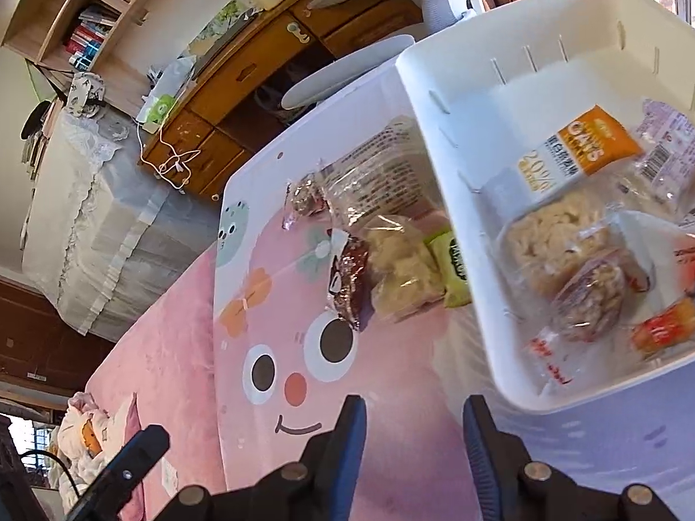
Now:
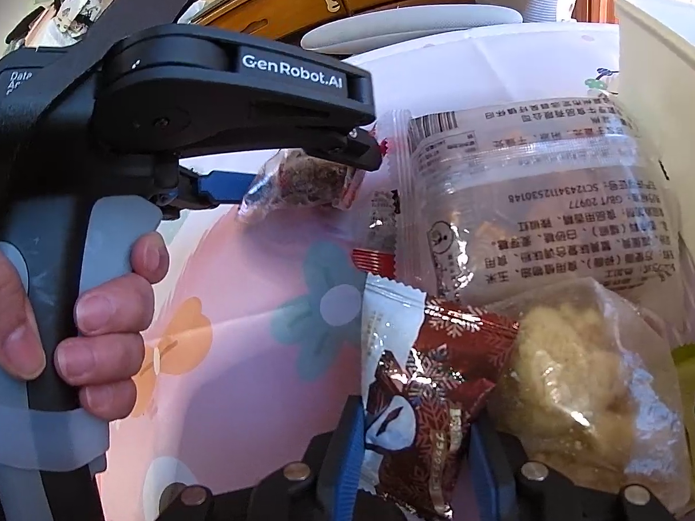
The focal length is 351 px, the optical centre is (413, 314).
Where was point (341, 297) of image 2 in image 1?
[323, 246]
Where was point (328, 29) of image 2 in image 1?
[296, 86]
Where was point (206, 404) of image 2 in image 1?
[271, 312]
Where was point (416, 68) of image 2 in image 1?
[350, 106]
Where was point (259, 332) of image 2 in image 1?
[291, 271]
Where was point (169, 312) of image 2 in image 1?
[248, 279]
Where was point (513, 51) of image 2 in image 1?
[403, 73]
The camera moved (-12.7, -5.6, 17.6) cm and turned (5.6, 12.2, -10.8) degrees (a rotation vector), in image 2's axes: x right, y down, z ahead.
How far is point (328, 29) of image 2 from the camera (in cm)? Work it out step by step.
In image 1: (296, 86)
Lens distortion: too large to triangulate
Estimated depth ≈ 28.1 cm
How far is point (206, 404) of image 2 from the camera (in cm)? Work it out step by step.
In image 1: (271, 312)
Lens distortion: too large to triangulate
Estimated depth ≈ 17.0 cm
